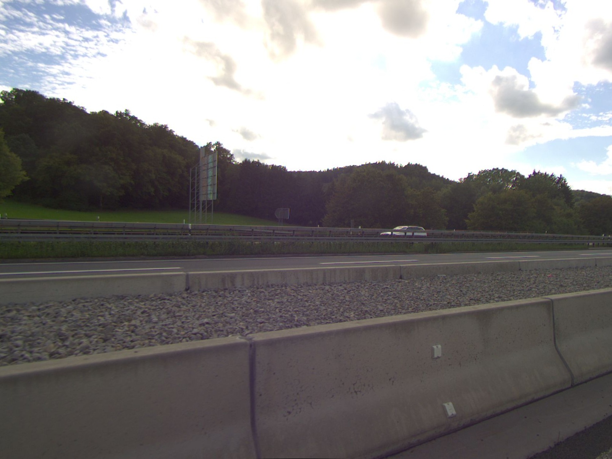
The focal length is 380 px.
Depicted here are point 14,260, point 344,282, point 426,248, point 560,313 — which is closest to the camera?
point 560,313

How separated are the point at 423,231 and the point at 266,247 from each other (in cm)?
1718

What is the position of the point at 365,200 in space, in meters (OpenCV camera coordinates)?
(8.54, -4.09, 54.60)

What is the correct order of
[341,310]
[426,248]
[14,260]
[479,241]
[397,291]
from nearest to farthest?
[341,310], [397,291], [14,260], [426,248], [479,241]

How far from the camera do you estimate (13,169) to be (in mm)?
35690

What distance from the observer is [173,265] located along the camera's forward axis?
43.1 ft

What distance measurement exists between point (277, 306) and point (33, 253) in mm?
15645

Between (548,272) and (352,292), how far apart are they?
485cm

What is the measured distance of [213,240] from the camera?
20199mm

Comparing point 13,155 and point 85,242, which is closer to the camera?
point 85,242

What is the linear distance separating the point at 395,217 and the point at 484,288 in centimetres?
5572

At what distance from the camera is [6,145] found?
1399 inches

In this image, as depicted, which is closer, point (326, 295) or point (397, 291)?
point (326, 295)

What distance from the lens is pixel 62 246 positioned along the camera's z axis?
1588 centimetres

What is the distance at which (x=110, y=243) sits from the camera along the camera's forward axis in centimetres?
1697

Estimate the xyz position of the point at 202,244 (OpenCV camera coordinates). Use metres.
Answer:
(-5.33, 0.73, 19.27)

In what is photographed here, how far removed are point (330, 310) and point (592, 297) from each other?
3.39 m

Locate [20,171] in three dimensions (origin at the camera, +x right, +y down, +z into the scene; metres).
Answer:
(-27.51, -5.39, 36.02)

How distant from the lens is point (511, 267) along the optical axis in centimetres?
799

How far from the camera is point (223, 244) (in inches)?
769

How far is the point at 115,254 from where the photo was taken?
54.8 ft

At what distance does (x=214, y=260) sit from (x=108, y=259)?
4.34 meters
